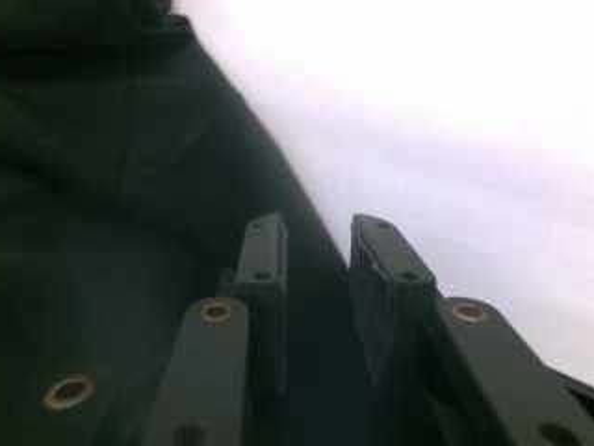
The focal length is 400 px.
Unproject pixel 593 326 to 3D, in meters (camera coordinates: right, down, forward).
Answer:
(0.095, 0.033, 0.133)

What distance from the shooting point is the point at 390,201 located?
0.524 feet

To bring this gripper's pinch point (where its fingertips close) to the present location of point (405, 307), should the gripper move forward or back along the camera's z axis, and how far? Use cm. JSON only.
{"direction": "back", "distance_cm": 3.8}

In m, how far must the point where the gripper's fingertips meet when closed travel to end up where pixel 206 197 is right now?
0.077

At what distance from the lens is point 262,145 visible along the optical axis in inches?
7.04

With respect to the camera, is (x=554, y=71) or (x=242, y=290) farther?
(x=554, y=71)

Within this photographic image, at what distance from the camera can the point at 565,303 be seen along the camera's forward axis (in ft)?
0.447

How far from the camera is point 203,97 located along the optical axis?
7.54 inches

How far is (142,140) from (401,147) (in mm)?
116

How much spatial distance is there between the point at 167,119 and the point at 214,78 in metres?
0.031

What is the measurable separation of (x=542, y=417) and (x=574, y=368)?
0.324ft

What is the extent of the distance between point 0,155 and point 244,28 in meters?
0.135

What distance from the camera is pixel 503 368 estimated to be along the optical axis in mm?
57

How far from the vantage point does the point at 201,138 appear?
0.183 m

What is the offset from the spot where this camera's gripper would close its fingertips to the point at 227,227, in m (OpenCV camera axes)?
(-0.034, -0.004, 0.056)

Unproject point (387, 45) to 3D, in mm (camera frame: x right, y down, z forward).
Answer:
(46, -90, 207)

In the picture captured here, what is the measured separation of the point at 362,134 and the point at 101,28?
0.141m

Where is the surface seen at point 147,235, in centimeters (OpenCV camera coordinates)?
(-6.2, 0.5, 16.5)

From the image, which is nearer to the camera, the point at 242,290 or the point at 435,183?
the point at 242,290

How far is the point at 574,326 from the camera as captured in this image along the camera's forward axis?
0.133 metres

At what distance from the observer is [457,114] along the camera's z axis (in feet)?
0.597

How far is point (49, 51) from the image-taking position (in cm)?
19.6

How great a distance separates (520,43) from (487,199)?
0.326 ft

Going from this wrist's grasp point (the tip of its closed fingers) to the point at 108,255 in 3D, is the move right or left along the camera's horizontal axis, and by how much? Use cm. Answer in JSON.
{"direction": "left", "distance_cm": 8.0}

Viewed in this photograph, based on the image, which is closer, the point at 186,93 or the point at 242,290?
the point at 242,290
